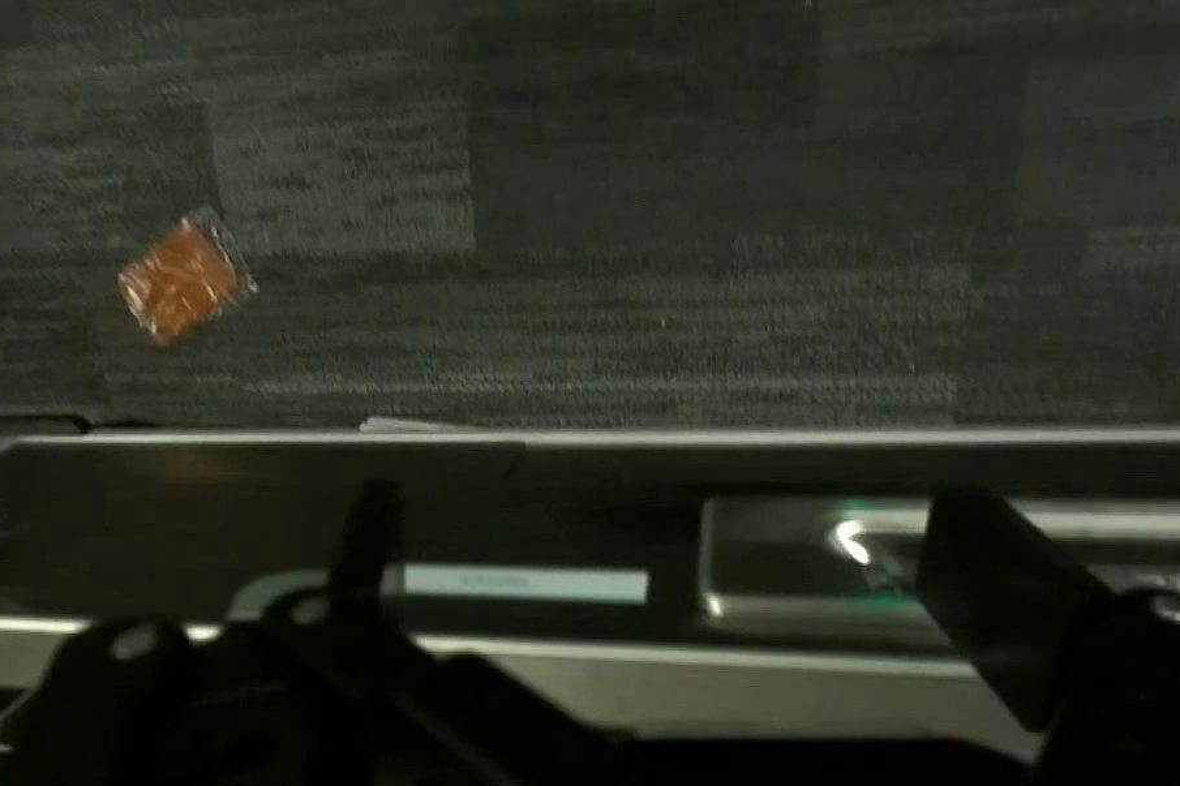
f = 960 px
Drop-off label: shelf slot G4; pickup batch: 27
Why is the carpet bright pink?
It isn't pink; it's dark grey.
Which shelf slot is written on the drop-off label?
The drop-off label says shelf slot G4.
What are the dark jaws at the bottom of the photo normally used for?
Gripping and picking things up
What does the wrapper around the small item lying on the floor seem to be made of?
It seems to be made of thin, clear plastic.
Does the orange packet at (179, 279) measure wider than 0.05 m across?
yes
